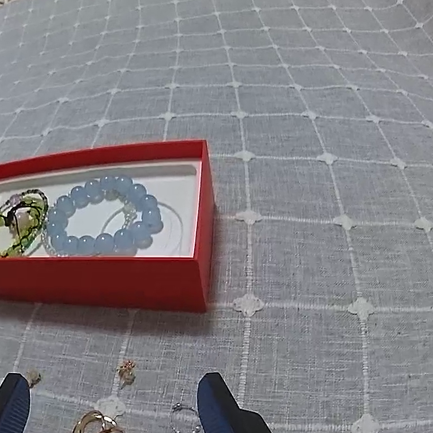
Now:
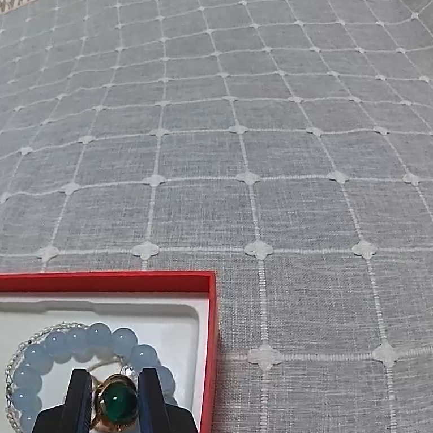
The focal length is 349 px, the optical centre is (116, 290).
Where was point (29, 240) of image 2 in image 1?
hidden
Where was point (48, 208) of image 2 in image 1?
[84, 136]
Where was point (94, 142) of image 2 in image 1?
[120, 93]
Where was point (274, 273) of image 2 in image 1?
[255, 169]
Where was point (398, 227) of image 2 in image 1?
[356, 147]
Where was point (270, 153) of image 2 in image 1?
[257, 100]
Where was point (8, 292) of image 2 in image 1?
[62, 169]
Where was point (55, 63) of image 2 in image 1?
[83, 37]
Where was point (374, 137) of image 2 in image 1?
[345, 91]
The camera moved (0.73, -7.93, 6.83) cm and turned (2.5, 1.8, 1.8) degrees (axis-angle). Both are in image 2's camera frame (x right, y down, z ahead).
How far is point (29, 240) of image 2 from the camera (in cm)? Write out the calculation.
Match in image 1: hidden, so can't triangulate
Depth ≈ 26.6 cm
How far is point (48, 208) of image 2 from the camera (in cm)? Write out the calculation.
Match in image 1: (84, 136)
Lens distortion: too large to triangulate
Depth ≈ 28.1 cm
